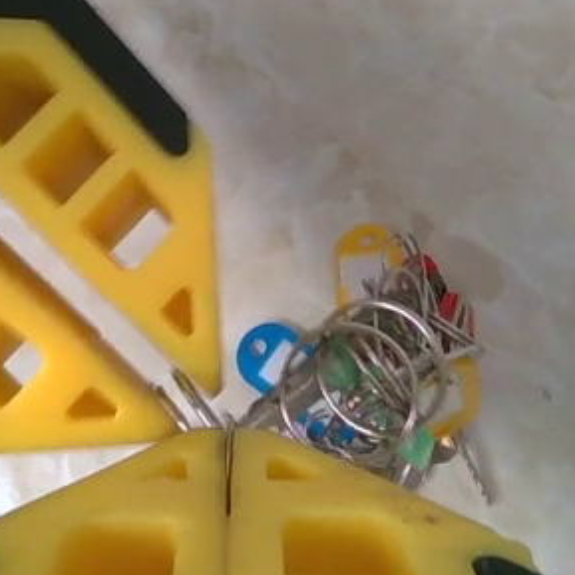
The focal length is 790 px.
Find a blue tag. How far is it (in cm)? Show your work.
Position in the image: (265, 349)
Edges: (247, 383), (277, 322)
Span in pixels = √((277 − 247)² + (383 − 322)²) = 68 px
True span ≈ 2.2 cm
Distance = focal length × true span ÷ span in pixels = 790 × 2.2 ÷ 68 = 25.6 cm
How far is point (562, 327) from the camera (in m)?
0.24
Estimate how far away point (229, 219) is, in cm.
28.8
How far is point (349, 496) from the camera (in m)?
0.07
